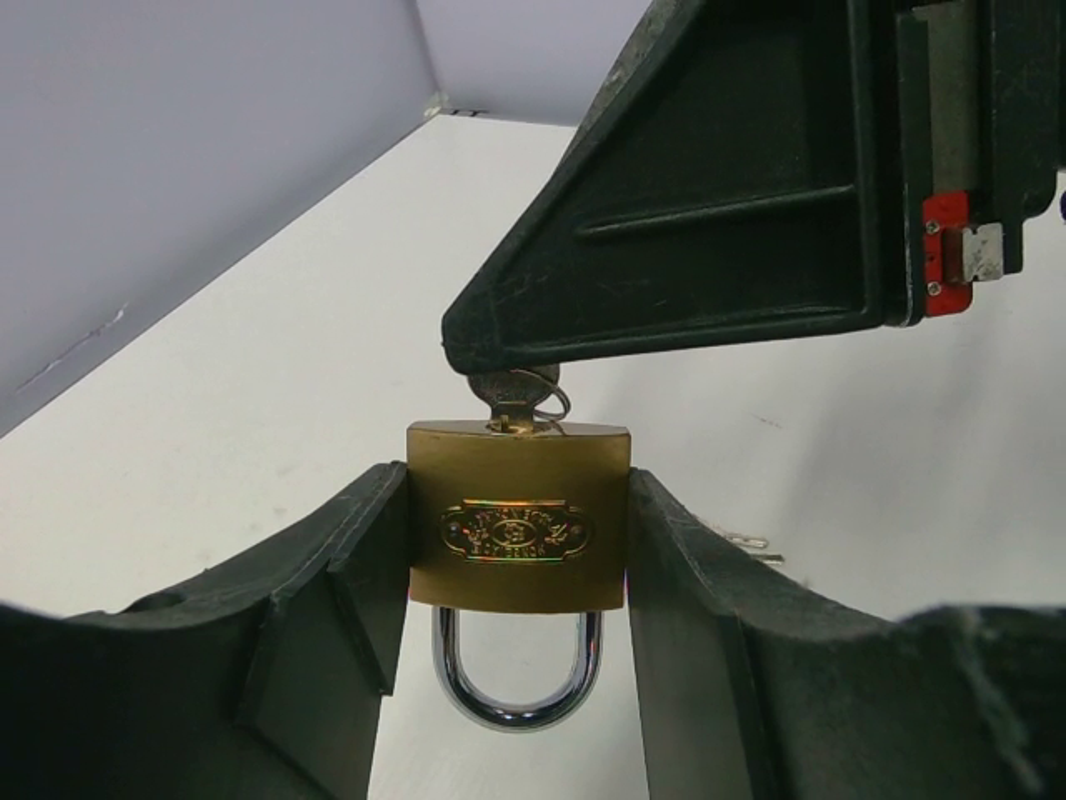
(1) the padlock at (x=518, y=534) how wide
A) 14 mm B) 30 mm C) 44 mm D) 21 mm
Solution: C
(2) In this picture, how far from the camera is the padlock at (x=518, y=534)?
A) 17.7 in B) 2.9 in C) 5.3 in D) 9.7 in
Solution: C
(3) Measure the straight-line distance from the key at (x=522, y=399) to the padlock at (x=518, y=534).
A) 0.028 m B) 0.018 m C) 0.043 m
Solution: A
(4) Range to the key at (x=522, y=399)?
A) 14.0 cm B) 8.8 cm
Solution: A
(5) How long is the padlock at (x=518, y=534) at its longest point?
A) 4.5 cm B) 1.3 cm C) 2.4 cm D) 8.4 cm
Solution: D
